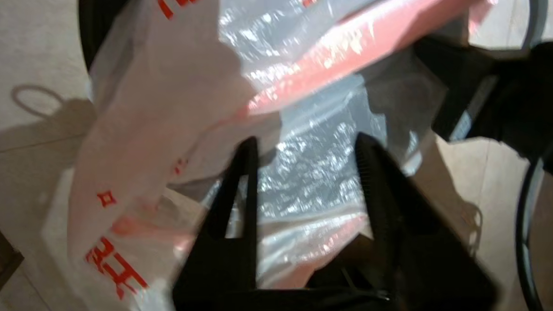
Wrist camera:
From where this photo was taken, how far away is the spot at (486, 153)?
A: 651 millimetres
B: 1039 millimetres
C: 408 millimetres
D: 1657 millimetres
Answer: A
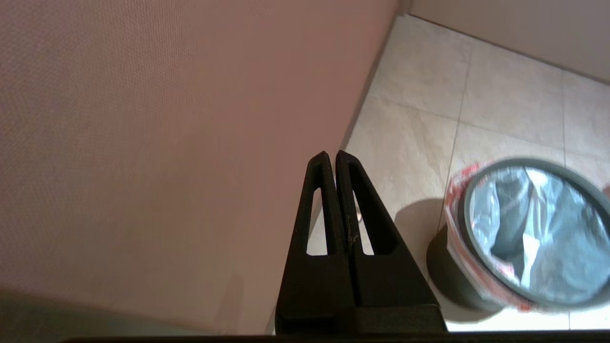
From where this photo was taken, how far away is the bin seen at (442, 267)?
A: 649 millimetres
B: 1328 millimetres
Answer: A
